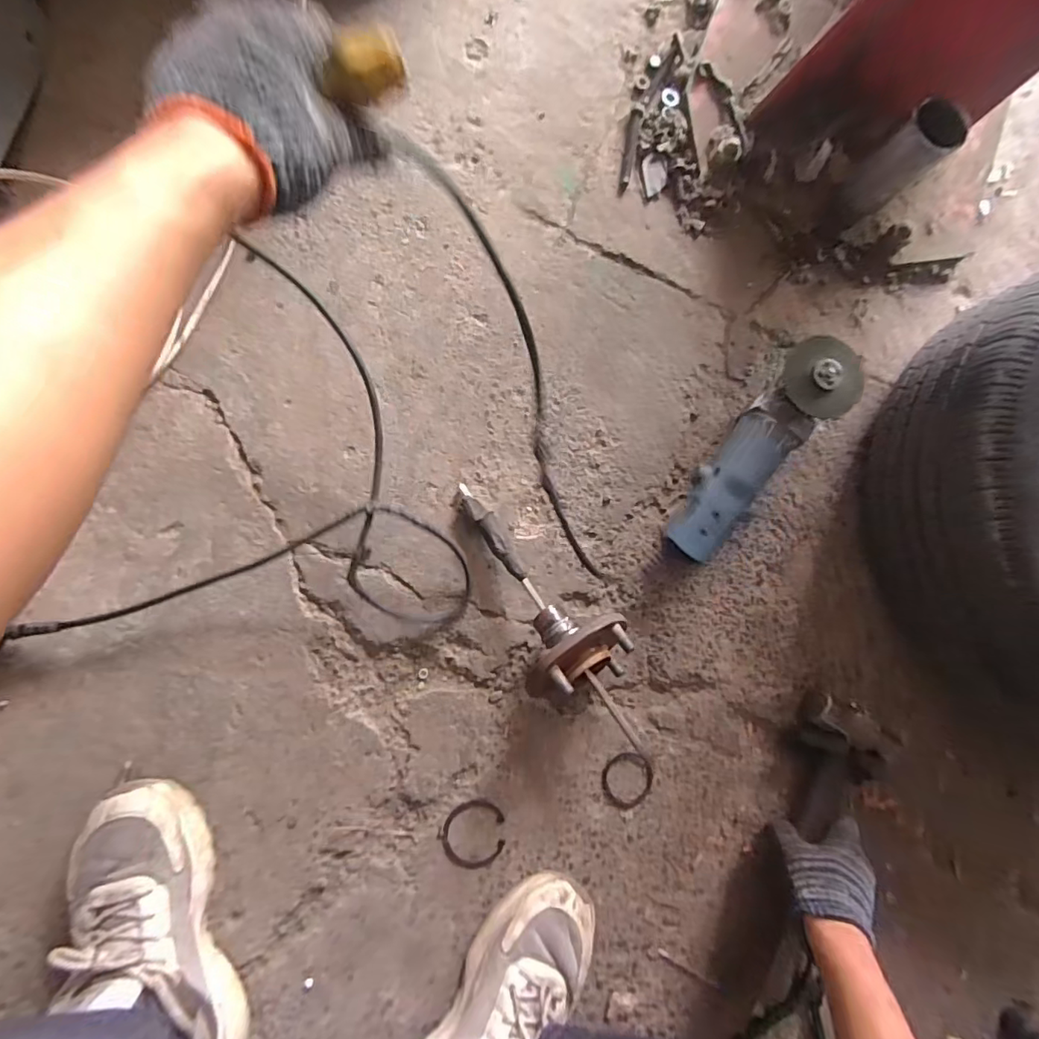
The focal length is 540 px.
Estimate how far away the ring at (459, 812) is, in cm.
55.5
